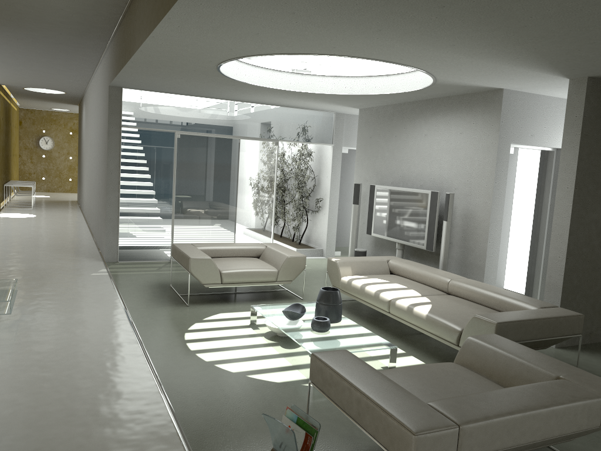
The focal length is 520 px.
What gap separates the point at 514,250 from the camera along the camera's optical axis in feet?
21.6

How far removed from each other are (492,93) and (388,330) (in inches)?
119

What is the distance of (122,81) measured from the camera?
7.29 meters

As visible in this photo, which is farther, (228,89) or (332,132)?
(332,132)

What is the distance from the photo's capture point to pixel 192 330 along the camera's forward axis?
202 inches

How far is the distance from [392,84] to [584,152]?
254 cm

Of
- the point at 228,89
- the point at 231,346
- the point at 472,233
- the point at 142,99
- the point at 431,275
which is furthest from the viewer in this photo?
the point at 142,99

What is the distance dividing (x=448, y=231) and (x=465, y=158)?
97 cm

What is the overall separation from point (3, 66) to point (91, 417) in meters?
9.63

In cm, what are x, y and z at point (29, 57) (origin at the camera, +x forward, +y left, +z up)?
(925, 481, 299)

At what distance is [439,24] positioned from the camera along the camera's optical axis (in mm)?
3603

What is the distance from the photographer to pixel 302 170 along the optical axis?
997 centimetres

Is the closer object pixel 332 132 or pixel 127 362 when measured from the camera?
pixel 127 362

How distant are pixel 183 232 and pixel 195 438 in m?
5.70

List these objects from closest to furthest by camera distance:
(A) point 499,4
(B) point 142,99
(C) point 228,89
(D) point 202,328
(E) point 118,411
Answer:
(A) point 499,4 < (E) point 118,411 < (D) point 202,328 < (C) point 228,89 < (B) point 142,99

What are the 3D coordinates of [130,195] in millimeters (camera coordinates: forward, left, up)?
(8169, 2676, 474)

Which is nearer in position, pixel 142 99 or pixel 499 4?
pixel 499 4

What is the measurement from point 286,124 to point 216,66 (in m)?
3.52

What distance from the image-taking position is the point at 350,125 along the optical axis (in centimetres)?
969

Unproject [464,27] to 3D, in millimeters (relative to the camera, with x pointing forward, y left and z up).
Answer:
(3637, -1146, 1380)

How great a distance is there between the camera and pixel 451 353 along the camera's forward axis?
4.95 m

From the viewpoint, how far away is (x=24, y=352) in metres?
4.32

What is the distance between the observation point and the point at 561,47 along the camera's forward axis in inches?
158
